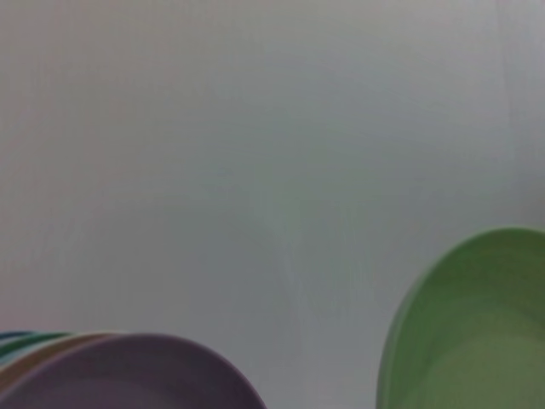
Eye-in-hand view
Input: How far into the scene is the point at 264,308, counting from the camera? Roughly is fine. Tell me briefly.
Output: Approximately 57 cm.
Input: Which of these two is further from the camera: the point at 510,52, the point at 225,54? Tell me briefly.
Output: The point at 510,52 sits farther back.
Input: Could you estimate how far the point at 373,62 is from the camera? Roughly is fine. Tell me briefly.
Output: 72 cm from the camera.
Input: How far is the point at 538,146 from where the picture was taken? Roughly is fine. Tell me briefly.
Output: It's 91 cm away.
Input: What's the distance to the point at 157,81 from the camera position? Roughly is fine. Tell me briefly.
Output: It's about 54 cm away.
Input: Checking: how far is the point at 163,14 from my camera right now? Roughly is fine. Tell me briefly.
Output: Around 55 cm.
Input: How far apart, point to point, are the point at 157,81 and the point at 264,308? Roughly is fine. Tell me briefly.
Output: Close to 27 cm.
